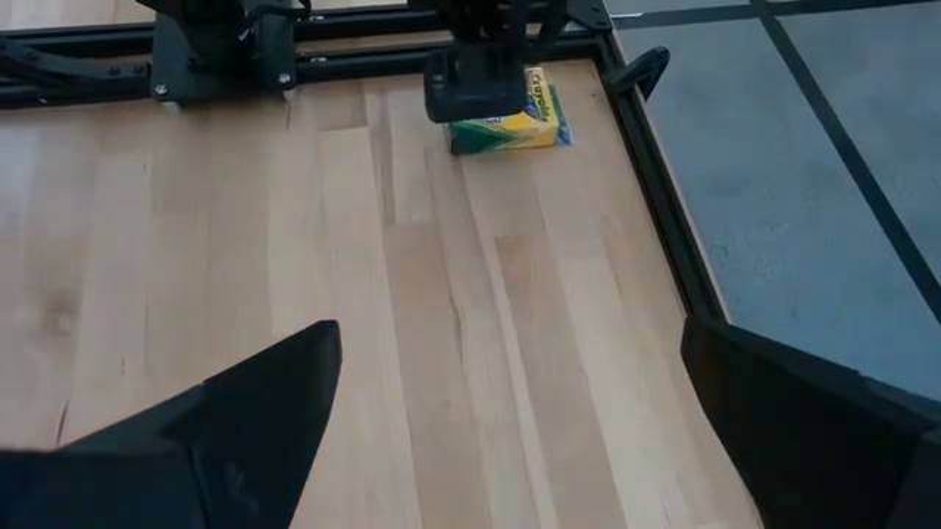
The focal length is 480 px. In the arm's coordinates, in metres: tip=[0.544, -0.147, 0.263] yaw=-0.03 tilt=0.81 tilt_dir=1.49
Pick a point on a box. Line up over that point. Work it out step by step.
Box: pixel (507, 130)
Where the gripper would land: (461, 449)
Offset right in the picture ~ 0.036 m
Offset up in the picture ~ 0.265 m
Picture right, in the arm's axes = (cos(yaw), sin(yaw)) = (cos(-0.03), sin(-0.03)) = (1.000, -0.030)
Picture up, in the arm's axes = (-sin(yaw), cos(yaw)) = (0.030, 1.000)
Move = offset right * picture right + offset up * picture up = 0.036 * (1.000, -0.030) + 0.265 * (0.030, 1.000) = (0.044, 0.264) m
Goal = tip + move = (0.544, -0.147) + (0.044, 0.264) = (0.588, 0.117) m
Length of the move = sqrt(0.044**2 + 0.264**2) = 0.268 m
Already lined up (within 0.02 m)? 0.268 >= 0.02, so no
